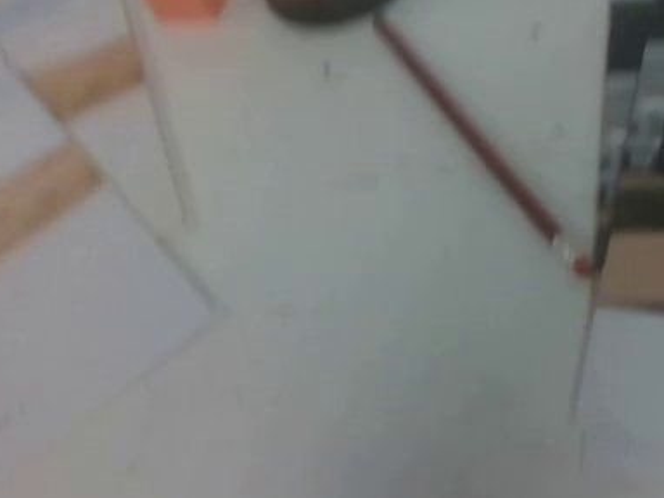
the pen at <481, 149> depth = 457 mm
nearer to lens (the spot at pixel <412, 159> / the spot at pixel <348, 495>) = the spot at pixel <348, 495>
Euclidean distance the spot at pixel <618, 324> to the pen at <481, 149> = 109 mm
